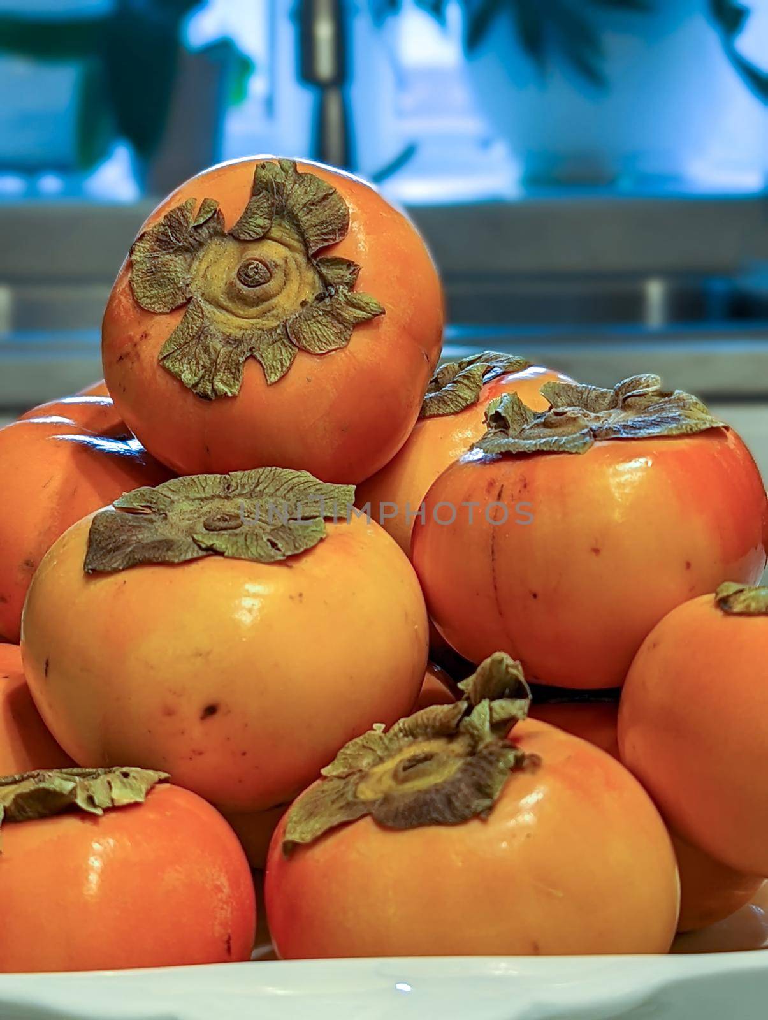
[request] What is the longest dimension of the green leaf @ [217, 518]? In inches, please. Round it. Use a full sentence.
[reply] The real-world length of the green leaf @ [217, 518] comes to approximately 2 inches.
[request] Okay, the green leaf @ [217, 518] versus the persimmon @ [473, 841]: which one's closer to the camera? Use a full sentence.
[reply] Comparing the green leaf @ [217, 518] and the persimmon @ [473, 841], the smaller distance from the camera belongs to the persimmon.
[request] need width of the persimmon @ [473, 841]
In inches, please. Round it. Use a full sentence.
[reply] From the image, the width of the persimmon @ [473, 841] is estimated at 3 inches.
